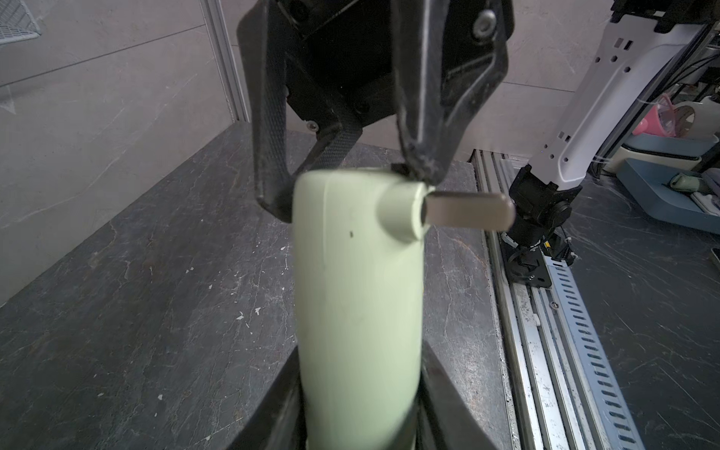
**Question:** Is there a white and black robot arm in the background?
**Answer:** Yes, on the right side.

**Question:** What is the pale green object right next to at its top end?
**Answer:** Its top end is right next to the black gripper-like parts.

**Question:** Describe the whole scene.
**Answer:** A pale green, rounded object with a flat metal piece sticking out of its side is up close in the middle, between black gripper parts above and below. Behind it is a dark, scratched surface with a light tiled wall beyond. On the right are metal rails, a white and black robot arm, and a blue tray-like item with some clutter near it.

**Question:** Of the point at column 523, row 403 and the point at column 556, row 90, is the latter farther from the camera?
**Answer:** yes

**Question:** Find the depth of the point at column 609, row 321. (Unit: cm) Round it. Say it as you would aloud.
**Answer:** forty centimetres

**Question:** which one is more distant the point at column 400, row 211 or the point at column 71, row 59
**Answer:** the point at column 71, row 59

